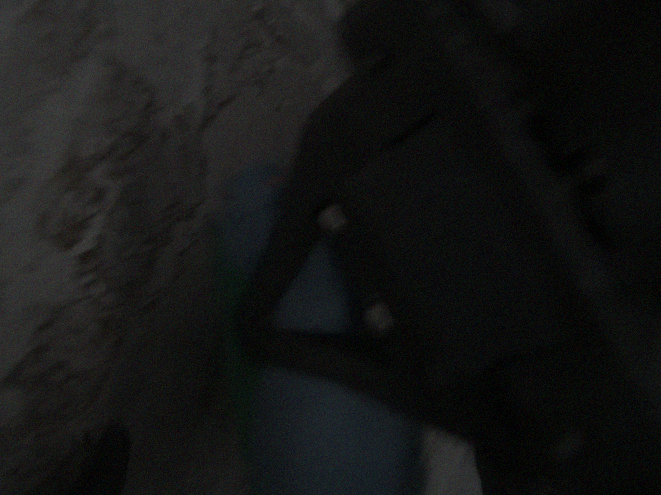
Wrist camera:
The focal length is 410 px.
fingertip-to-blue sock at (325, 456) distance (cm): 2.0
